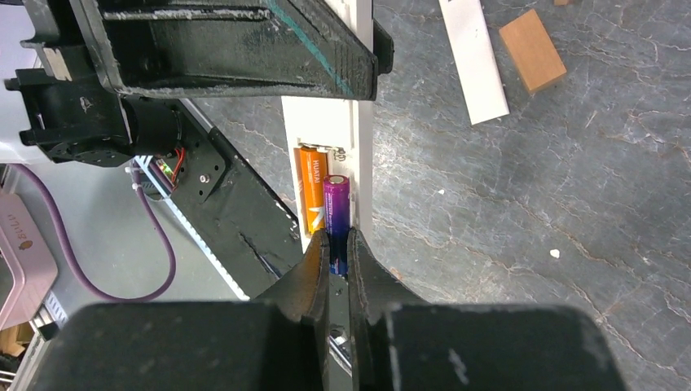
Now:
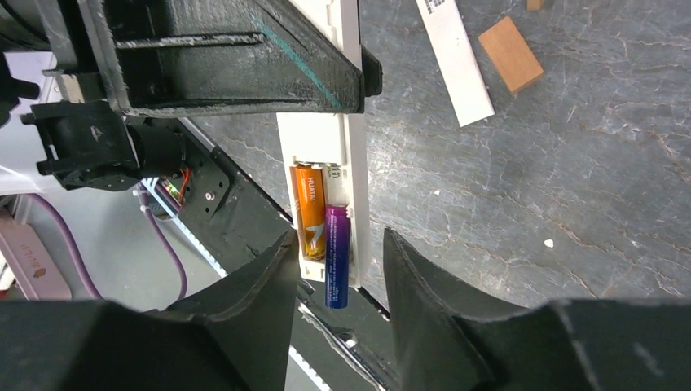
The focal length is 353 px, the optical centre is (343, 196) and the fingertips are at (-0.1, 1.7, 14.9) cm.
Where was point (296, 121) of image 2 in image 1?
[303, 103]
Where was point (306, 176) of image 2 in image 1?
[311, 158]
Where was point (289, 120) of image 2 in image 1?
[295, 102]
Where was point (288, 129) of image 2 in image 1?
[294, 111]
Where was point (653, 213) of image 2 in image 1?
[668, 229]
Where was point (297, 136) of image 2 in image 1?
[303, 118]
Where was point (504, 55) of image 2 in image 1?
[526, 51]
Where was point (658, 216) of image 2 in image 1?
[674, 233]
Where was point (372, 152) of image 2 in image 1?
[377, 145]
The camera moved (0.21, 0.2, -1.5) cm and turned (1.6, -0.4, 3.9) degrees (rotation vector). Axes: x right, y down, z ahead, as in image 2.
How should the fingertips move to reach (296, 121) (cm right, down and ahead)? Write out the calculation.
Match in image 1: (303, 103)
Lens distortion: small
Without the rotation = (303, 103) rotated by (-1.6, 0.4, -3.9) degrees = (300, 116)
Shift in y = 116 - 121 = -5 px, too small to triangulate
Depth ≈ 13.1 cm
Right of the camera = (x - centre x) * depth / focal length = (296 - 343) * 13.1 / 353 = -1.7 cm
Down from the camera = (y - centre y) * depth / focal length = (121 - 196) * 13.1 / 353 = -2.8 cm
Offset = (right, down, depth) - fingertips = (-1.7, -2.8, 13.1) - (-0.1, 1.7, 14.9) = (-1.6, -4.5, -1.8) cm
Between the fingers? no
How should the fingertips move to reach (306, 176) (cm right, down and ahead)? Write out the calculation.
Match in image 1: (311, 158)
Lens distortion: small
Without the rotation = (311, 158) rotated by (-1.6, 0.4, -3.9) degrees = (311, 170)
Shift in y = 170 - 176 = -6 px, too small to triangulate
Depth ≈ 13.9 cm
Right of the camera = (x - centre x) * depth / focal length = (306 - 343) * 13.9 / 353 = -1.5 cm
Down from the camera = (y - centre y) * depth / focal length = (176 - 196) * 13.9 / 353 = -0.8 cm
Offset = (right, down, depth) - fingertips = (-1.5, -0.8, 13.9) - (-0.1, 1.7, 14.9) = (-1.4, -2.5, -1.0) cm
Between the fingers? no
